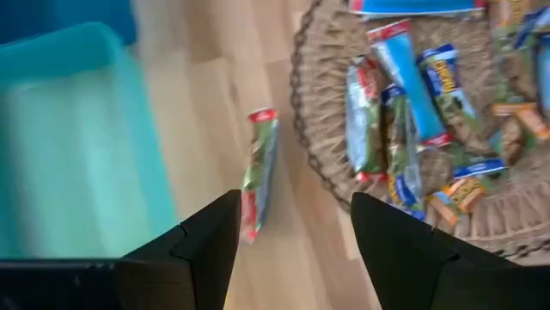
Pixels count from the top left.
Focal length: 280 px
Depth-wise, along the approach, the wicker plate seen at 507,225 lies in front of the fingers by 151 millimeters.
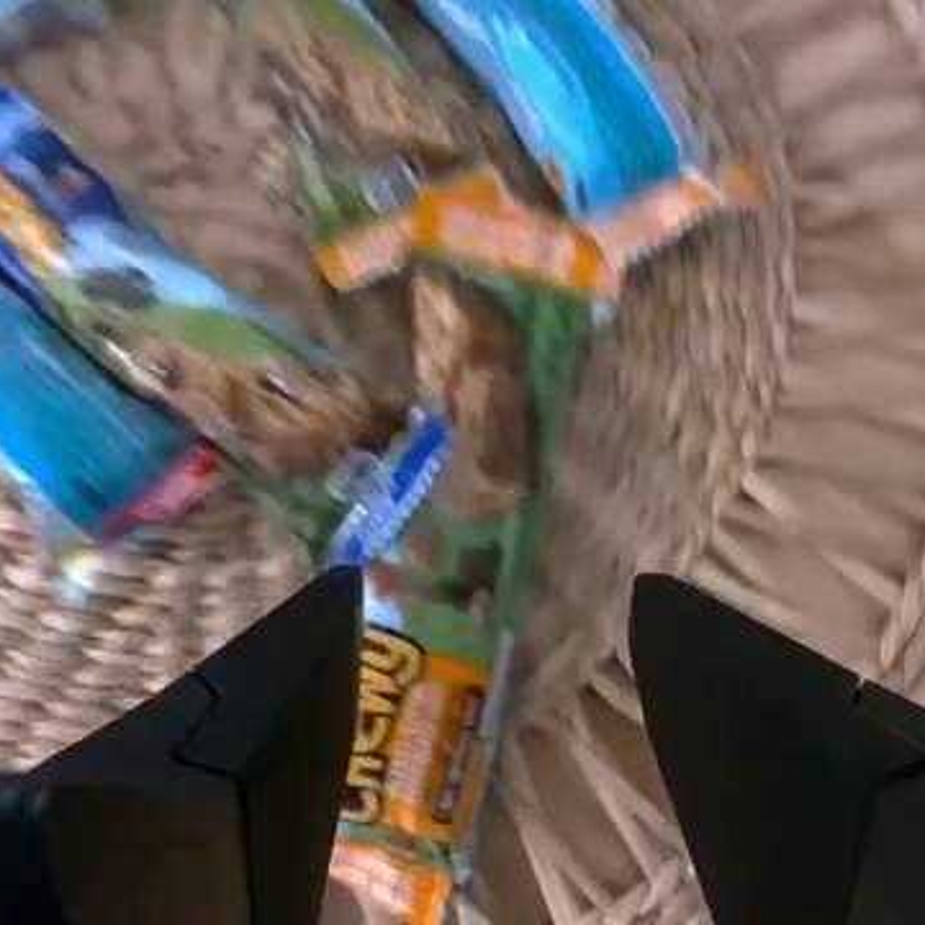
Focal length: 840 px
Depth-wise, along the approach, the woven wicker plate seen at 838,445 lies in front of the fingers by 72 millimeters.
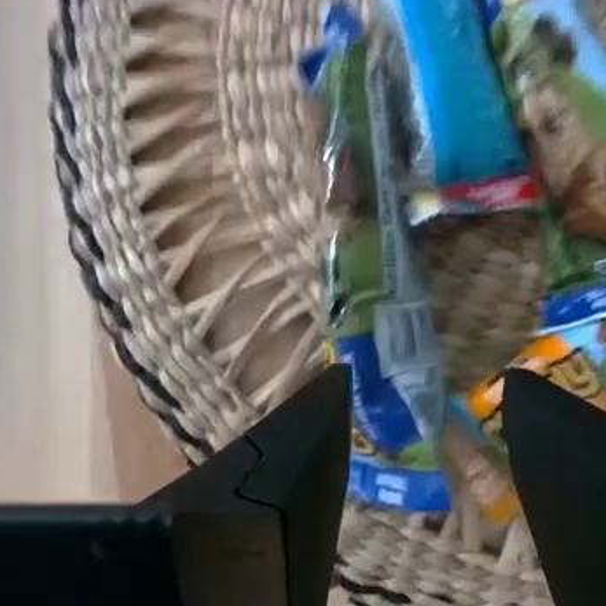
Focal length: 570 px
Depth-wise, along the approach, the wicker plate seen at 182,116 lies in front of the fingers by 110 millimeters.
